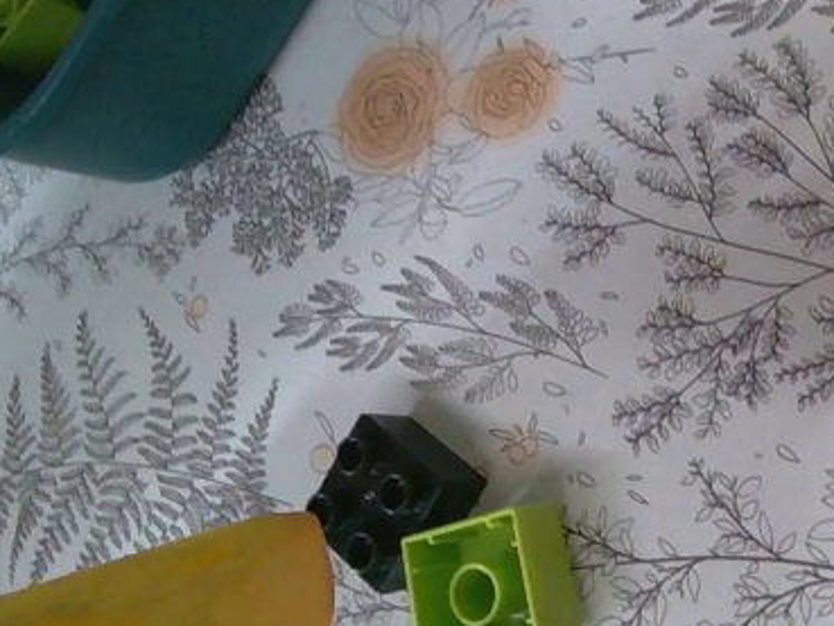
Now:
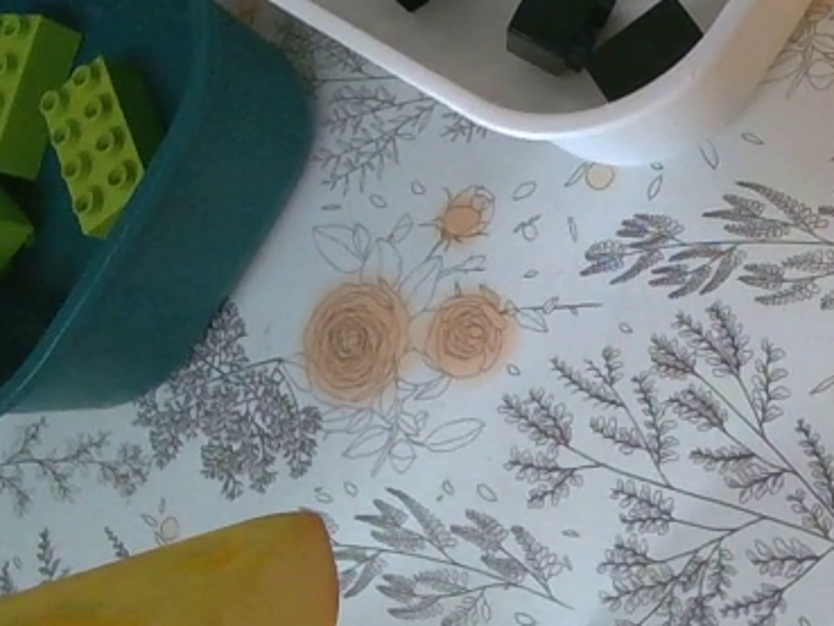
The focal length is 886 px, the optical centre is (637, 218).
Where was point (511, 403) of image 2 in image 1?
[551, 160]
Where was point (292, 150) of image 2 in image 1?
out of view
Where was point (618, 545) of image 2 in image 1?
[661, 307]
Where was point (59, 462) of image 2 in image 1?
[100, 245]
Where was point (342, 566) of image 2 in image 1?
[365, 338]
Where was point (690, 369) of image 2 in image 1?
[752, 111]
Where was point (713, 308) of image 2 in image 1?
[781, 43]
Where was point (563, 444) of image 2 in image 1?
[606, 200]
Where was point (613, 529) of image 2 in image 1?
[656, 290]
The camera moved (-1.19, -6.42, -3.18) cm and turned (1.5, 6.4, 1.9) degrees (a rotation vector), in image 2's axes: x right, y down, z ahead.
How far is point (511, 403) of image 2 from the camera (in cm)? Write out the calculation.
Match in image 1: (551, 160)
Lens distortion: small
With the camera's turn undone = (551, 160) rotated by (-1.5, -6.4, -1.9) degrees = (448, 187)
Shift in y = 187 - 403 = -216 px
Pixels from centre = 187 - 218 = -31 px
Depth = (focal length × move down - pixels from centre × move ahead) / shift = (886 × (-6.42) - (-31) × (-3.18)) / (-216) = (-5688.12 - 98.58) / (-216) = -5786.7 / (-216) = 26.8 cm
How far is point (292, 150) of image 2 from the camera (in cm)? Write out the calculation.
Match in image 1: out of view, so can't triangulate
Depth ≈ 30.0 cm
